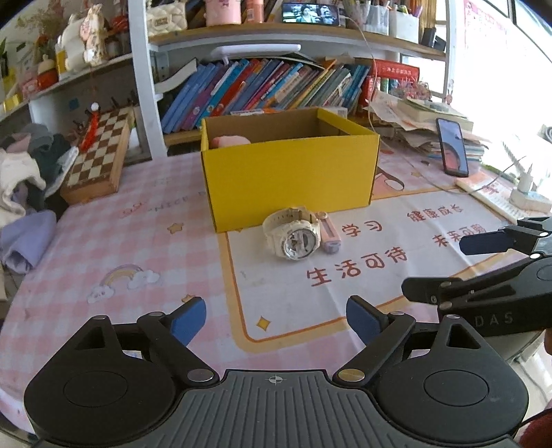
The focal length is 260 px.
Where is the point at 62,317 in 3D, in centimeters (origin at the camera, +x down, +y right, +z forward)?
(9.9, -26.4, 22.3)

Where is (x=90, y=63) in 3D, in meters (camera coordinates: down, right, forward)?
(-0.405, -0.433, 0.374)

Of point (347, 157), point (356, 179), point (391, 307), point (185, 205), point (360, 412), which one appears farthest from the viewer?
point (185, 205)

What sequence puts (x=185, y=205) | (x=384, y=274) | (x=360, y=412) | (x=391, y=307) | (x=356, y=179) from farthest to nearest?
(x=185, y=205) > (x=356, y=179) > (x=384, y=274) > (x=391, y=307) > (x=360, y=412)

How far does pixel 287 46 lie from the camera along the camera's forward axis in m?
0.500

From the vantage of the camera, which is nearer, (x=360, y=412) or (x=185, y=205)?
(x=360, y=412)

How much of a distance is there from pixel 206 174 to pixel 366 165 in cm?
21.7

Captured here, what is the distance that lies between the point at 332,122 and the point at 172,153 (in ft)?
1.462

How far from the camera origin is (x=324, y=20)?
0.487m

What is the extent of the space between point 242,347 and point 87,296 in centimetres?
21.1

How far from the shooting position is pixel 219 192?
0.307m

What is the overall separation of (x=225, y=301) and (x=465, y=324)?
0.729ft

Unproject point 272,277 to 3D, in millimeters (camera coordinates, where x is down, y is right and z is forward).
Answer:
(44, -5, 281)

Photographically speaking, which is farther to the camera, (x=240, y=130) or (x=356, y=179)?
(x=240, y=130)

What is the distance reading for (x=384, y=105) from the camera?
0.655 metres

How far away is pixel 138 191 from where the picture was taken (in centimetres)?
46.4

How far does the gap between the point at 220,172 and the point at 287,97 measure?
0.511 m

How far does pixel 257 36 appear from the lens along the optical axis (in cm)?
54.5

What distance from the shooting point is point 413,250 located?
0.304 m

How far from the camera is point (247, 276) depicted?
282mm

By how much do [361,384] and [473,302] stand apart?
0.080 metres

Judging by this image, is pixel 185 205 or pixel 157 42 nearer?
pixel 185 205

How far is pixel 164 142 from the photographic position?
0.610 m
